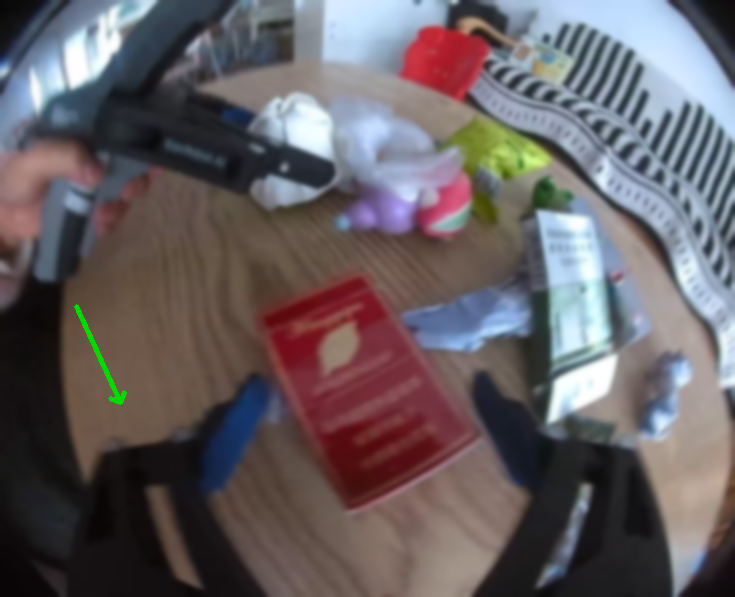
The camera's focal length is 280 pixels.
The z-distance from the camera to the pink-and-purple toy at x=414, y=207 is 13.7 cm.
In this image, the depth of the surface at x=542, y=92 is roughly 57.5 cm.
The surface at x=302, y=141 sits 13.1 cm from the camera.
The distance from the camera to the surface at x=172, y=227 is 17.5 cm.
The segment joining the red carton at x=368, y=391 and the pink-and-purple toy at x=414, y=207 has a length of 9.2 cm.
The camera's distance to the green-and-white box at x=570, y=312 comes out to 10.9 cm.
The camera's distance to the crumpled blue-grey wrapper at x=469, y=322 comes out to 12.3 cm.
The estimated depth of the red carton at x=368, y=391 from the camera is 9.9 cm.
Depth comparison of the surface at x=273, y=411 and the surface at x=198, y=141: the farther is the surface at x=273, y=411.
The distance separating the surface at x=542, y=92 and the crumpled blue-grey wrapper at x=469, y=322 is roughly 95.0 cm.
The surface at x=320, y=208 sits 18.3 cm from the camera.
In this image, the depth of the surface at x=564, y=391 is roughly 10.9 cm.
